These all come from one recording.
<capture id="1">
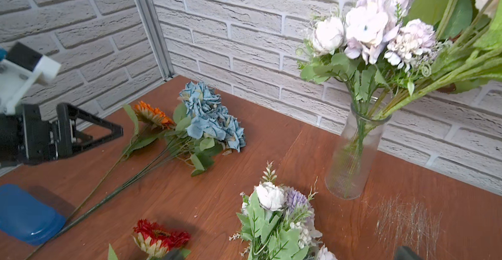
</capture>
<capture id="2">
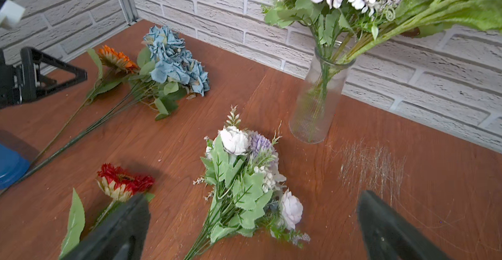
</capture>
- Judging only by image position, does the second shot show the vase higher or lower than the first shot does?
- Higher.
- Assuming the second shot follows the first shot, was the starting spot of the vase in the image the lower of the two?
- Yes.
